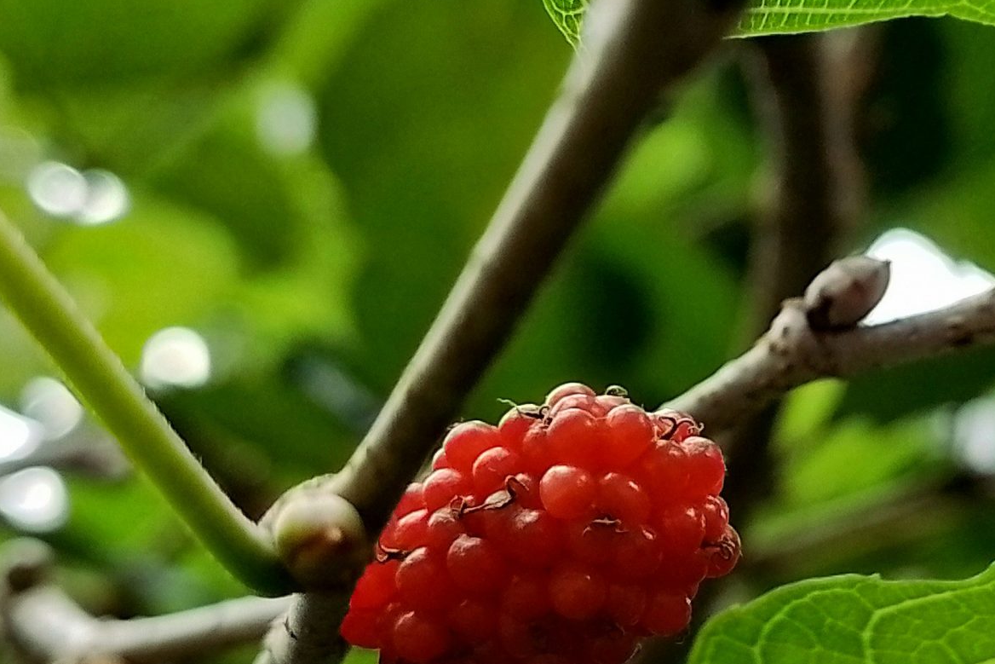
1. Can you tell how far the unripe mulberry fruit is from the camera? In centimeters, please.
9.9 cm
